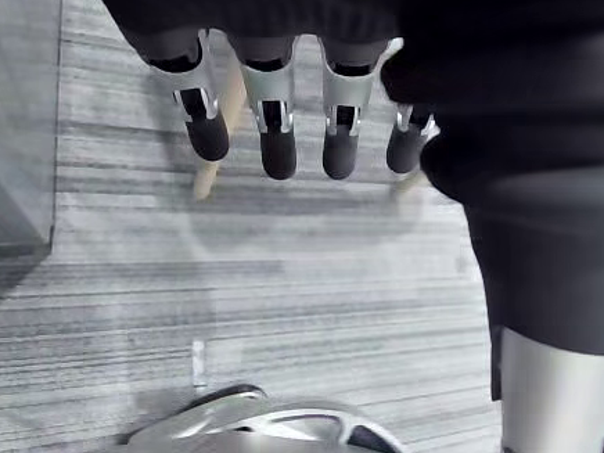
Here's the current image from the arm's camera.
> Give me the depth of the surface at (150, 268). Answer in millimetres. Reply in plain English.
Around 610 millimeters.
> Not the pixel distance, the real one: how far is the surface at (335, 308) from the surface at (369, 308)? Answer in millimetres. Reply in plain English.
About 58 millimeters, straight-line.
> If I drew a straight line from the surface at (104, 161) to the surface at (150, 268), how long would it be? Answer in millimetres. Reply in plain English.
About 165 millimeters apart.
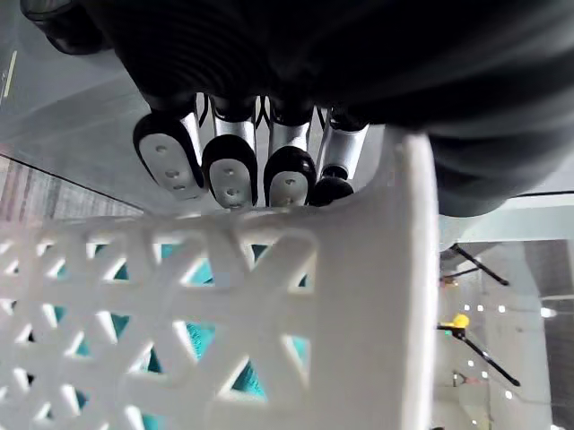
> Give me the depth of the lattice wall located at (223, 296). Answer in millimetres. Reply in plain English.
Around 66 millimeters.
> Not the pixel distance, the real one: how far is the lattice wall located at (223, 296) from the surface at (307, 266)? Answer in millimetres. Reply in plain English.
About 22 millimeters, straight-line.
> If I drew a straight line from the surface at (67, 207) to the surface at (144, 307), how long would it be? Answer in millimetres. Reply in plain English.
About 772 millimeters apart.
